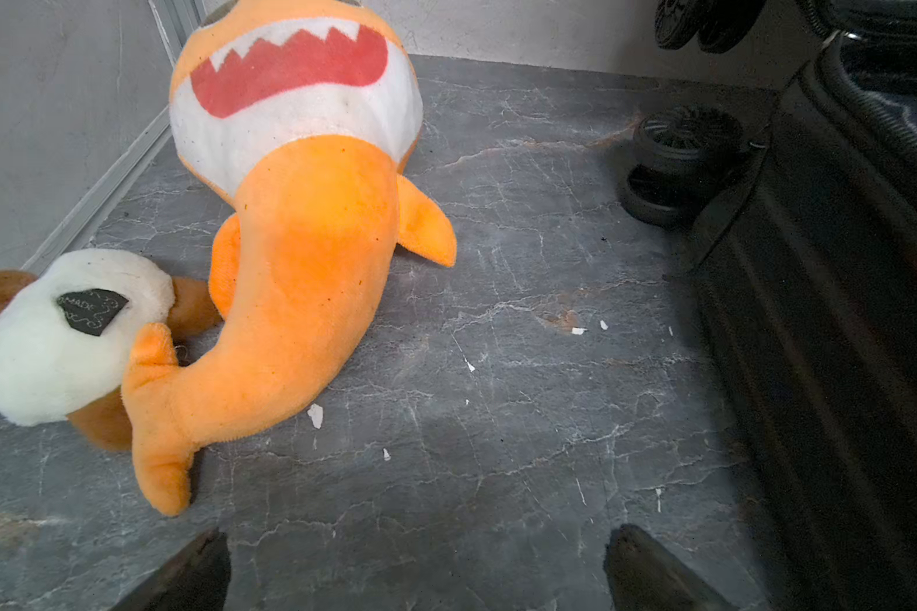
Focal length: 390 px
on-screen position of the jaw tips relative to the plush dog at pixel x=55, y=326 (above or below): below
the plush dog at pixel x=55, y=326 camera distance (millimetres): 142
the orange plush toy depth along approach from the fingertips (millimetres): 104
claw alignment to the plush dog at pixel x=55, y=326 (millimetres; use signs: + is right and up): [-131, 27]
